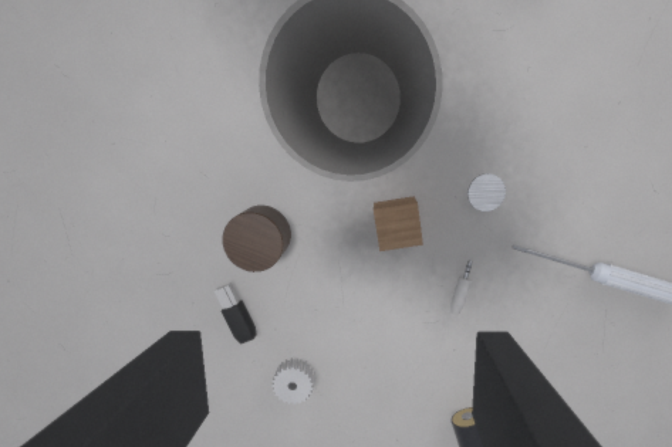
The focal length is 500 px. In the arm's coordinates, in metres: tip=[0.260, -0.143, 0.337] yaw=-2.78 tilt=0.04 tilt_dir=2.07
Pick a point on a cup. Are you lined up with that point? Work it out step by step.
Cup: pixel (350, 81)
Spot straight below the gripper: (365, 211)
Gap right in the picture ≈ -0.009 m
Gap up in the picture ≈ 0.083 m
Picture right, in the arm's axes = (cos(yaw), sin(yaw)) = (cos(-2.78), sin(-2.78)) = (-0.935, -0.354)
Picture up, in the arm's axes = (-sin(yaw), cos(yaw)) = (0.354, -0.935)
Move = gap right · picture right + gap up · picture up = -0.009 · (-0.935, -0.354) + 0.083 · (0.354, -0.935) = (0.038, -0.074) m
New position = tip + move = (0.260, -0.143) + (0.038, -0.074) = (0.298, -0.217) m
Length of the move = √(0.038² + (-0.074)²) = 0.083 m
Lined up (within 0.02 m)? 0.083 ≥ 0.02, so no
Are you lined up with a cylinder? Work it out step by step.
Cylinder: pixel (256, 239)
Spot straight below the gripper: (365, 211)
Gap right in the picture ≈ -0.070 m
Gap up in the picture ≈ -0.013 m
Picture right, in the arm's axes = (cos(yaw), sin(yaw)) = (cos(-2.78), sin(-2.78)) = (-0.935, -0.354)
Picture up, in the arm's axes = (-sin(yaw), cos(yaw)) = (0.354, -0.935)
Move = gap right · picture right + gap up · picture up = -0.070 · (-0.935, -0.354) + (-0.013) · (0.354, -0.935) = (0.061, 0.037) m
New position = tip + move = (0.260, -0.143) + (0.061, 0.037) = (0.321, -0.106) m
Length of the move = √(0.061² + 0.037²) = 0.071 m
Lined up (within 0.02 m)? 0.071 ≥ 0.02, so no
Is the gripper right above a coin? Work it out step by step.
Coin: pixel (486, 192)
Spot straight below the gripper: (365, 211)
Gap right in the picture ≈ 0.082 m
Gap up in the picture ≈ 0.013 m
Picture right, in the arm's axes = (cos(yaw), sin(yaw)) = (cos(-2.78), sin(-2.78)) = (-0.935, -0.354)
Picture up, in the arm's axes = (-sin(yaw), cos(yaw)) = (0.354, -0.935)
Move = gap right · picture right + gap up · picture up = 0.082 · (-0.935, -0.354) + 0.013 · (0.354, -0.935) = (-0.072, -0.041) m
New position = tip + move = (0.260, -0.143) + (-0.072, -0.041) = (0.188, -0.184) m
Length of the move = √((-0.072)² + (-0.041)²) = 0.083 m
Lined up (within 0.02 m)? 0.083 ≥ 0.02, so no
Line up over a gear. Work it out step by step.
Gear: pixel (293, 381)
Spot straight below the gripper: (365, 211)
Gap right in the picture ≈ -0.054 m
Gap up in the picture ≈ -0.123 m
Picture right, in the arm's axes = (cos(yaw), sin(yaw)) = (cos(-2.78), sin(-2.78)) = (-0.935, -0.354)
Picture up, in the arm's axes = (-sin(yaw), cos(yaw)) = (0.354, -0.935)
Move = gap right · picture right + gap up · picture up = -0.054 · (-0.935, -0.354) + (-0.123) · (0.354, -0.935) = (0.007, 0.134) m
New position = tip + move = (0.260, -0.143) + (0.007, 0.134) = (0.267, -0.009) m
Length of the move = √(0.007² + 0.134²) = 0.134 m
Lined up already (within 0.02 m)? 0.134 ≥ 0.02, so no
